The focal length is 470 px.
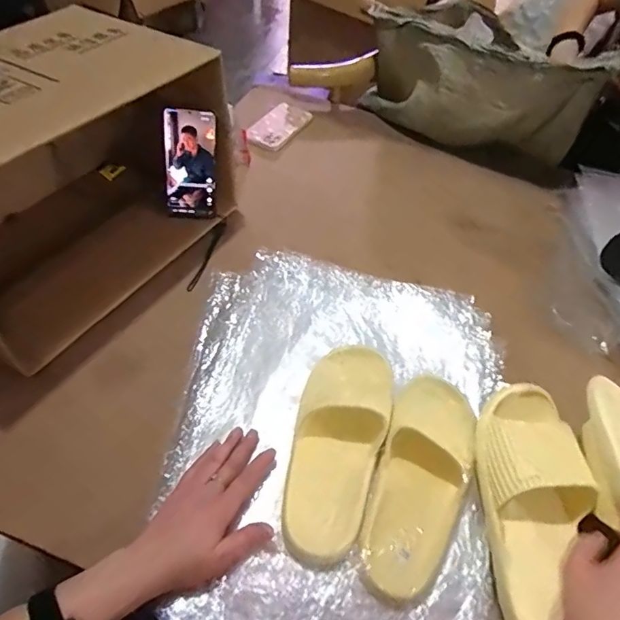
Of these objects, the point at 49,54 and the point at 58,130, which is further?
the point at 49,54

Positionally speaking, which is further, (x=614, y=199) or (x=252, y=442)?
(x=614, y=199)

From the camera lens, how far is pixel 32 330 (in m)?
0.634

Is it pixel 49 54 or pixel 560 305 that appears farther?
pixel 560 305

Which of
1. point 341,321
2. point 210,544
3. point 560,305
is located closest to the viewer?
point 210,544

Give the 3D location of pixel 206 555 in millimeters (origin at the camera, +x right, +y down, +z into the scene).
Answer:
(-99, 234, 445)

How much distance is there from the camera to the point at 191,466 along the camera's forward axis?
517 mm

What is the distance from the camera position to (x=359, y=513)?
48.5 cm

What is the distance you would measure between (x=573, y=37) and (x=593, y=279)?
63.7 cm

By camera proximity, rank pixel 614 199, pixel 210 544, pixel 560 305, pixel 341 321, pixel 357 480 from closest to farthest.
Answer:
pixel 210 544 → pixel 357 480 → pixel 341 321 → pixel 560 305 → pixel 614 199

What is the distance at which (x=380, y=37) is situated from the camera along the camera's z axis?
1015 millimetres

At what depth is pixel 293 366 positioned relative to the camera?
60.1 centimetres

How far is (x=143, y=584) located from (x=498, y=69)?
0.952 meters

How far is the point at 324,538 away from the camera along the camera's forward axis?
1.524 ft

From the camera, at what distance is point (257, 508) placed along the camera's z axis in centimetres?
50.0

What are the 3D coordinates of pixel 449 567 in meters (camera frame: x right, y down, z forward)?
(0.143, 0.264, 0.479)

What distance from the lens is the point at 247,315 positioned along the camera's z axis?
626mm

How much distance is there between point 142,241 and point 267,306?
222mm

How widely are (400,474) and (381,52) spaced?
36.10 inches

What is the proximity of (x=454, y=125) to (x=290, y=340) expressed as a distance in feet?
2.038

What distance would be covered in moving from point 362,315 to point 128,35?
48.0cm

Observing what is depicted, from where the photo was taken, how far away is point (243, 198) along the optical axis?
2.625 ft

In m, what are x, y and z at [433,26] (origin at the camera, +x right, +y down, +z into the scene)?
(0.238, -0.547, 0.902)
